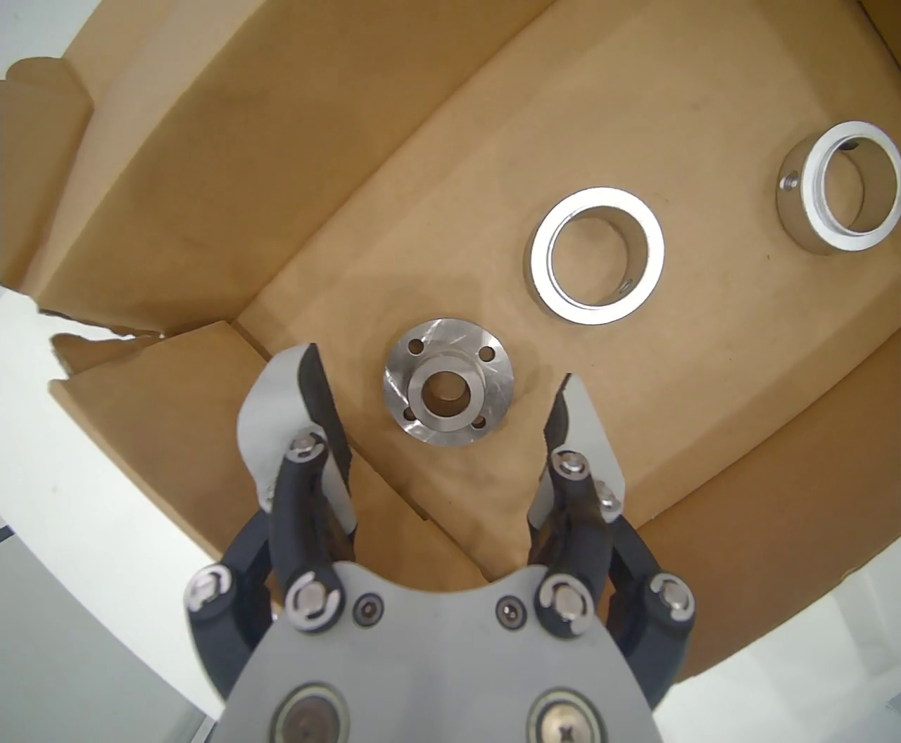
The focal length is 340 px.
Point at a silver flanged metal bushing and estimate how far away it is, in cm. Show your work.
Pixel: (448, 372)
Edges: (383, 381), (512, 381)
Apparent size = 512 − 383 = 129 px
Physical size ≈ 5.4 cm
Distance = focal length × physical size / apparent size = 340 × 5.4 / 129 = 14.2 cm
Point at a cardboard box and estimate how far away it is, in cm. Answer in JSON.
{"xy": [273, 176], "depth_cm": 10.9}
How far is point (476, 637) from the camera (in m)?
0.055
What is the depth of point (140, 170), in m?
0.084
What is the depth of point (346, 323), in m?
0.148
